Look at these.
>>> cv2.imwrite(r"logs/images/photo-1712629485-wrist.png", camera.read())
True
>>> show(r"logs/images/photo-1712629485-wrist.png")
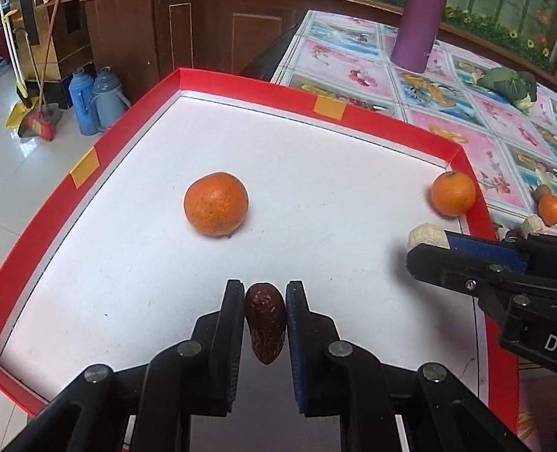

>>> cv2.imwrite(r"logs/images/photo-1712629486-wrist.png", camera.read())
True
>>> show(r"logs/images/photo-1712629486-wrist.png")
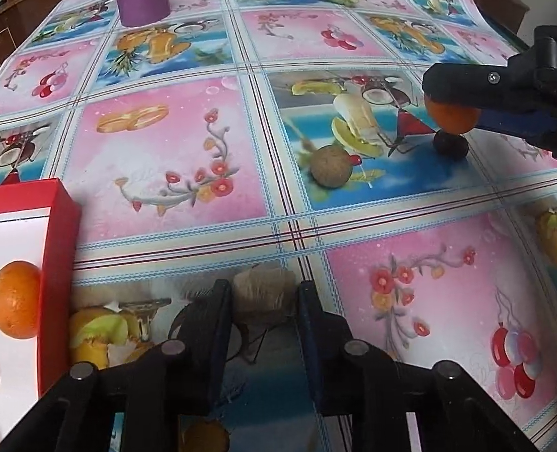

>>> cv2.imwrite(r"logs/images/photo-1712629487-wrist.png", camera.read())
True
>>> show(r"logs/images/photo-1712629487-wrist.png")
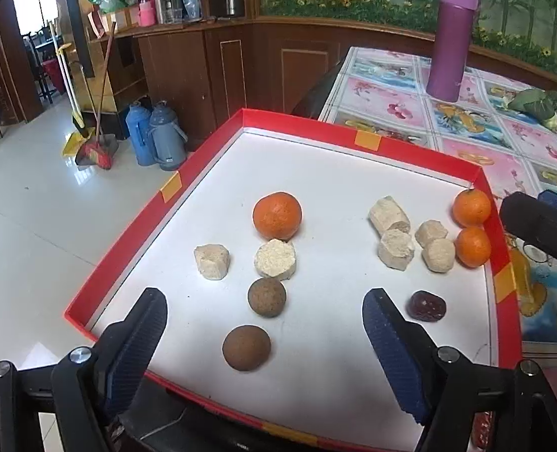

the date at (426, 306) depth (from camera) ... 17.3 cm
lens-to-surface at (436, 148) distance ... 34.3 cm
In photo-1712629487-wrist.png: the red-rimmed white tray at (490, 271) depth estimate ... 20.2 cm
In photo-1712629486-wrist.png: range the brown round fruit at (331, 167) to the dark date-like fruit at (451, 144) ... 9.3 cm
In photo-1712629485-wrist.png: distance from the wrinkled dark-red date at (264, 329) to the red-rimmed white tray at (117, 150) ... 15.3 cm
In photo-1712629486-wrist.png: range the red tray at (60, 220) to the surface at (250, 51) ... 21.0 cm
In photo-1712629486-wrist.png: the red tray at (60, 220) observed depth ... 12.1 cm
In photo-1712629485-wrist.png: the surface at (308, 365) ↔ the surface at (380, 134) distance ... 22.2 cm
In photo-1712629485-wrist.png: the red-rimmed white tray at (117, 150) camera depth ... 18.5 cm
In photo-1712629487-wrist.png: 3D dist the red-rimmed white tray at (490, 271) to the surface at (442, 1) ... 43.4 cm
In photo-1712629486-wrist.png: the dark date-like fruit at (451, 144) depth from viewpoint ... 17.6 cm
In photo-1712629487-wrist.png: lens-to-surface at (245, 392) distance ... 14.9 cm
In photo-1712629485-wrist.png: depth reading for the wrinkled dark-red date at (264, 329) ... 11.7 cm
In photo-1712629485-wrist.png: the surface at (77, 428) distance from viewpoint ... 4.6 cm
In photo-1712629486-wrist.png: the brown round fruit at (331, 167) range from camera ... 15.4 cm
